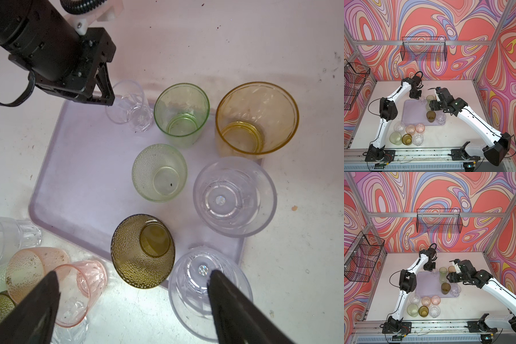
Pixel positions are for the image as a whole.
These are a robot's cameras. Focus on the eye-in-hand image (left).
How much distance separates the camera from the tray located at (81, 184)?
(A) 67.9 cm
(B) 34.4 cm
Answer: (B)
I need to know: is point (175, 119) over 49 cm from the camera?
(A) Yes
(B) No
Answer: (B)
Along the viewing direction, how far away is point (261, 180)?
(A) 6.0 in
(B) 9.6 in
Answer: (B)
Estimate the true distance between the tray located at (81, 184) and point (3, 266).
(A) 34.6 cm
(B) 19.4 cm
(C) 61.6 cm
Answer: (B)
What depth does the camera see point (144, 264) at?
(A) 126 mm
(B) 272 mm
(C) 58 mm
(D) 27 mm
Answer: (B)
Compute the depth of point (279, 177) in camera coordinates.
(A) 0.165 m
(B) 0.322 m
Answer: (B)
